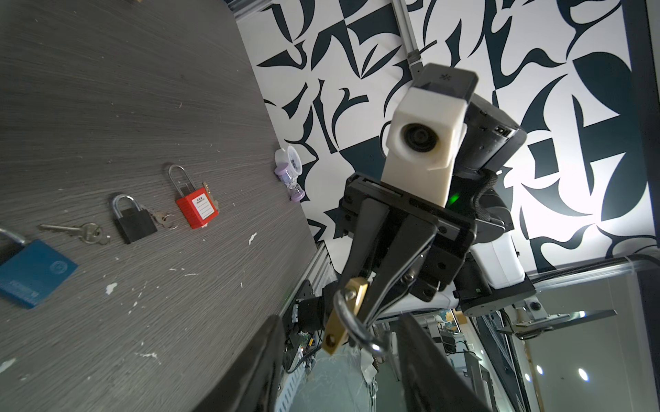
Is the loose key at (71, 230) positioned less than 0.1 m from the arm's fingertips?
No.
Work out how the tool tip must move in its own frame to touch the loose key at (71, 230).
Left 0.244 m, then down 0.034 m, then forward 0.119 m.
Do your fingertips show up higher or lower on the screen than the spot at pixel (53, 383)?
Higher.
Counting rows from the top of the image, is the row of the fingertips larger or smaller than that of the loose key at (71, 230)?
Larger.
